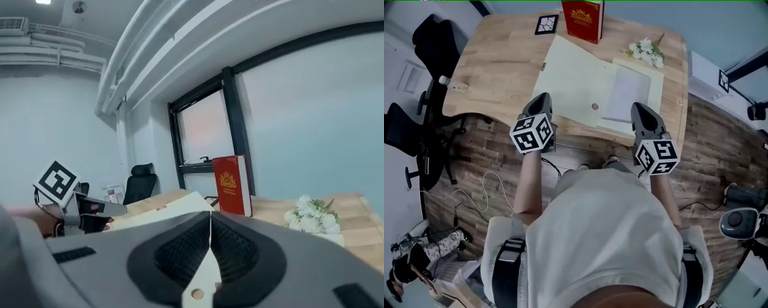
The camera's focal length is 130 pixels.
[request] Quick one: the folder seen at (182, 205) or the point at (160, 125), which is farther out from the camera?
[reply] The point at (160, 125), by depth.
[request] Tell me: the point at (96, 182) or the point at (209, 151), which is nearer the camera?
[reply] The point at (209, 151) is nearer the lens.
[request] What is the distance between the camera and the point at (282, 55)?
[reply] That's 2.4 ft.
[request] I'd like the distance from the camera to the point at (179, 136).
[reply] Approximately 5.5 ft.
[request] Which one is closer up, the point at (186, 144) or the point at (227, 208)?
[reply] It's the point at (227, 208).
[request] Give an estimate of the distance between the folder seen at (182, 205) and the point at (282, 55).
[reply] Estimated: 4.1 ft.
